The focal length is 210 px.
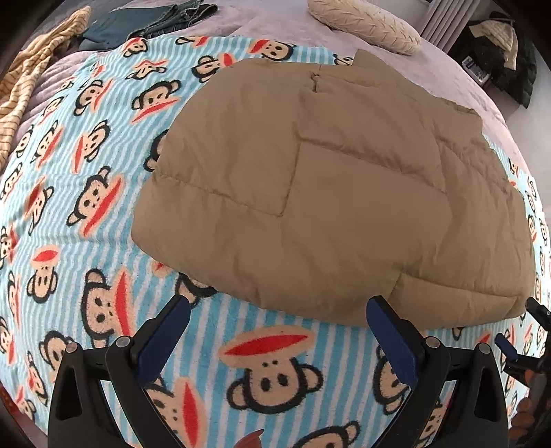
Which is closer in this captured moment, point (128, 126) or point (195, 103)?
point (195, 103)

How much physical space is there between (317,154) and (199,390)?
20.3 cm

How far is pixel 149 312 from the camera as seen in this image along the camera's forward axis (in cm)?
14.7

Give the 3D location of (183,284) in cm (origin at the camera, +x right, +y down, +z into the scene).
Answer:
(-7.7, 4.1, 16.0)

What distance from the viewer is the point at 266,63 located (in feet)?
0.603

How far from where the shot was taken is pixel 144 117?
20.1cm

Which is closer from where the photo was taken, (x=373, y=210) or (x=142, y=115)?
(x=373, y=210)

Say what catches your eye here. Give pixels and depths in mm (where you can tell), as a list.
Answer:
- yellow striped cloth [24,79]
- tan quilted puffer garment [327,192]: 134 mm
- cream pillow [364,24]
- blue striped monkey-print blanket [86,214]

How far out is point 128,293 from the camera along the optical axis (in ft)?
0.488

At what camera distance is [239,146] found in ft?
0.490

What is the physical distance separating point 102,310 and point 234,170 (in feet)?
0.569

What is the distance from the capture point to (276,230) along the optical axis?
138 millimetres

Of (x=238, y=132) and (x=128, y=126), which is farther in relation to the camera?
(x=128, y=126)

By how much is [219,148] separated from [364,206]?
114 millimetres

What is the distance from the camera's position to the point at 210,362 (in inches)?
5.54

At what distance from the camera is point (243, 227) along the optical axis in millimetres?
141

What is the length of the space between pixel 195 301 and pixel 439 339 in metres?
0.245

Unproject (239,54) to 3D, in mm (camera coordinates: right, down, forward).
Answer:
(-61, -290, 246)
